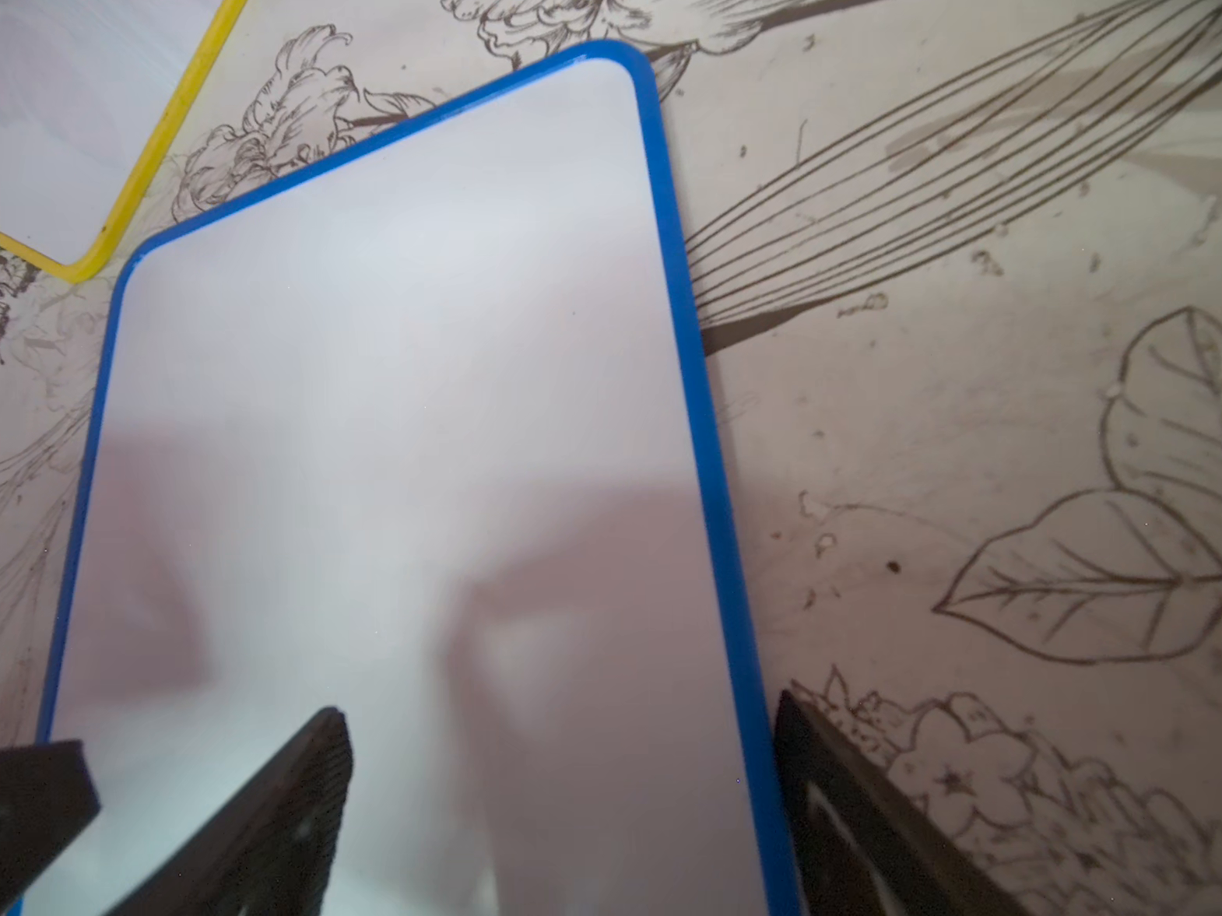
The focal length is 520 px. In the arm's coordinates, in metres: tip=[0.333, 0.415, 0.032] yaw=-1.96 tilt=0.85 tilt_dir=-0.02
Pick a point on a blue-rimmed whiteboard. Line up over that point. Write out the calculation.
Blue-rimmed whiteboard: pixel (405, 509)
Going straight down, the gripper lands at: (596, 723)
Offset right in the picture ≈ -0.051 m
Offset up in the picture ≈ 0.045 m
Picture right, in the arm's axes = (cos(yaw), sin(yaw)) = (cos(-1.96), sin(-1.96)) = (-0.379, -0.925)
Picture up, in the arm's axes = (-sin(yaw), cos(yaw)) = (0.925, -0.379)
Move = offset right × picture right + offset up × picture up = -0.051 × (-0.379, -0.925) + 0.045 × (0.925, -0.379) = (0.061, 0.030) m
New position = tip + move = (0.333, 0.415) + (0.061, 0.030) = (0.394, 0.445) m
Distance to move = √(0.061² + 0.030²) = 0.068 m
Lined up already (within 0.02 m)? 0.068 ≥ 0.02, so no
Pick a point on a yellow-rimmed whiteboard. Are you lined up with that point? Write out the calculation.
Yellow-rimmed whiteboard: pixel (47, 96)
Going straight down, the gripper lands at: (596, 723)
Offset right in the picture ≈ -0.287 m
Offset up in the picture ≈ 0.257 m
Picture right, in the arm's axes = (cos(yaw), sin(yaw)) = (cos(-1.96), sin(-1.96)) = (-0.379, -0.925)
Picture up, in the arm's axes = (-sin(yaw), cos(yaw)) = (0.925, -0.379)
Move = offset right × picture right + offset up × picture up = -0.287 × (-0.379, -0.925) + 0.257 × (0.925, -0.379) = (0.346, 0.168) m
New position = tip + move = (0.333, 0.415) + (0.346, 0.168) = (0.679, 0.583) m
Distance to move = √(0.346² + 0.168²) = 0.385 m
Lined up (within 0.02 m)? 0.385 ≥ 0.02, so no
